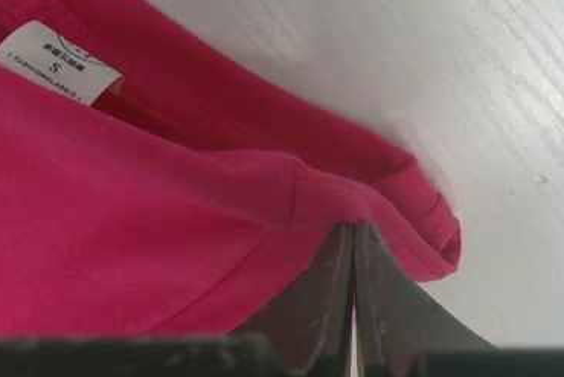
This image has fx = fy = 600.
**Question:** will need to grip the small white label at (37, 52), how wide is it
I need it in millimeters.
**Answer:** 13 mm

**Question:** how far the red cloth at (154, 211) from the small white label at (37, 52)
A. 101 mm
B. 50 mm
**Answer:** B

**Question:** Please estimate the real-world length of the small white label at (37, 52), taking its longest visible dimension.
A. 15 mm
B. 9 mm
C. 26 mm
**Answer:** C

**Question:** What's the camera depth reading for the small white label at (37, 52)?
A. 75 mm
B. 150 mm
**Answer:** B

